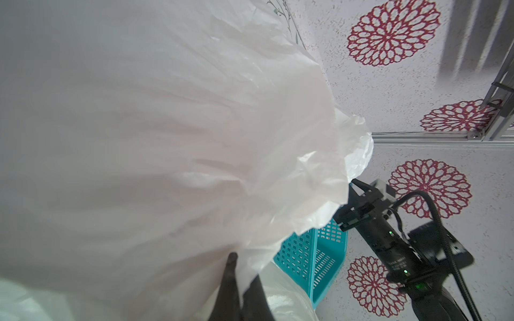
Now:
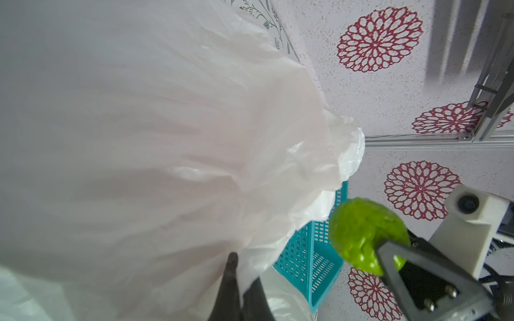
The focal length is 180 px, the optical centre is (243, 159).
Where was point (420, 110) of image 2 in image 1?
[430, 107]
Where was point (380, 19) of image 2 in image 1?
[395, 9]
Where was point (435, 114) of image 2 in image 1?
[446, 112]
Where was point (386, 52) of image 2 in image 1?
[399, 45]
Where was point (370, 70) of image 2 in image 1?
[381, 64]
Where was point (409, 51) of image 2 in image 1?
[423, 45]
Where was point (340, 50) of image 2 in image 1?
[350, 42]
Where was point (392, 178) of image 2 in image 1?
[396, 176]
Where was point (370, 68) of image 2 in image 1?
[381, 62]
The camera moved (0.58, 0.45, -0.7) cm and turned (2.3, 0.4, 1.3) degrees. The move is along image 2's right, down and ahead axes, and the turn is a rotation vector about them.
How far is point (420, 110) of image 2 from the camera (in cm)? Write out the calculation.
In image 1: (430, 107)
Lens distortion: small
Corrected for the turn = (430, 107) rotated by (-2.3, -0.4, -1.3) degrees = (424, 111)
Shift in x = 424 − 420 = 4 px, too small to triangulate
Depth ≈ 58.0 cm
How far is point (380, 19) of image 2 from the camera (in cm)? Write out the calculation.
In image 1: (395, 9)
Lens distortion: small, but non-square pixels can throw off triangulation
Depth ≈ 39.8 cm
